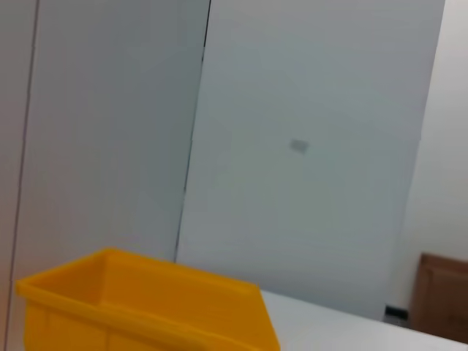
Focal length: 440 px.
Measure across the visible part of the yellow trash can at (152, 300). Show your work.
Actual size ≈ 22.0 cm
Opposite edges: (27, 300), (262, 300)
Size in the image = 262 - 27 = 235 px
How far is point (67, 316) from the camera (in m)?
0.38
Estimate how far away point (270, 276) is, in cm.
84.3
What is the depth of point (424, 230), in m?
2.51
